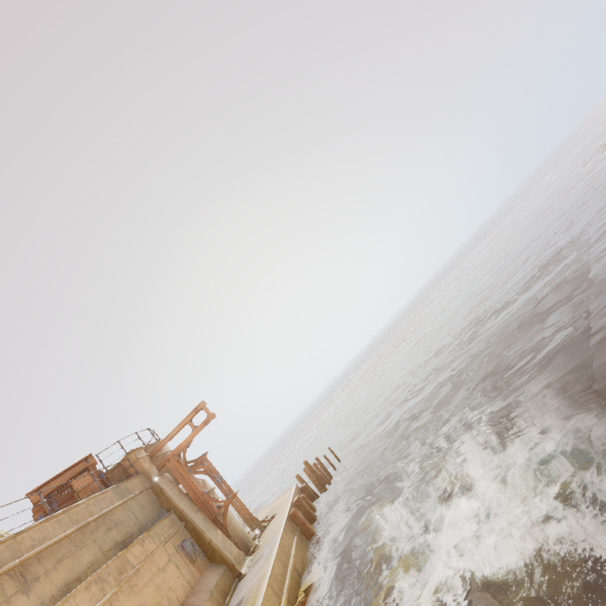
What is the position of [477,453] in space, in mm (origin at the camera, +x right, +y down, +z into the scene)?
(5536, 4756, 9602)

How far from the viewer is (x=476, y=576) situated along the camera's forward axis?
605cm

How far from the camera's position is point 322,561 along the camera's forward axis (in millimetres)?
13266

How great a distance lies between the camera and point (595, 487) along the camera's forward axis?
5.59 m

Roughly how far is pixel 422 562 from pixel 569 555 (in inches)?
144

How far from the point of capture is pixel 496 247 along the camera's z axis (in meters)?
56.9

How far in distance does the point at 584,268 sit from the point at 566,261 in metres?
3.54

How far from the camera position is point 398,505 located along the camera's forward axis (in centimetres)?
1205

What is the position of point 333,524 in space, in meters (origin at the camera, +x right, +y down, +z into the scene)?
(1.62, 11.68, 16.00)

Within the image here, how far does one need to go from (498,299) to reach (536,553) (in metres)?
23.1

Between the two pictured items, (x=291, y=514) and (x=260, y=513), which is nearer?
(x=291, y=514)

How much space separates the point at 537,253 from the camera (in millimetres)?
26281

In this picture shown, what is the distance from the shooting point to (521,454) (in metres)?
8.07

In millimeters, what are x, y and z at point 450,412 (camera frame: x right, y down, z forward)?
(7274, 5403, 14969)

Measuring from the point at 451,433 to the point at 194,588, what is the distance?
37.5 feet

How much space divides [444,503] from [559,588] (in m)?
4.79

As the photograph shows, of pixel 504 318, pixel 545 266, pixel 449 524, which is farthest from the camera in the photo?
pixel 545 266

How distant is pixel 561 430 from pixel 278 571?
31.9 feet

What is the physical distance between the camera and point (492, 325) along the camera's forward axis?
20484mm

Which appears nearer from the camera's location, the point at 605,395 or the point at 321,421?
the point at 605,395

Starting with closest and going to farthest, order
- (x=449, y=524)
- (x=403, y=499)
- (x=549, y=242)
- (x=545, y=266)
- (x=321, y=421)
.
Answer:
(x=449, y=524) < (x=403, y=499) < (x=545, y=266) < (x=549, y=242) < (x=321, y=421)

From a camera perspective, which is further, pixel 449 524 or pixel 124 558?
pixel 124 558

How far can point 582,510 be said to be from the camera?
538 cm
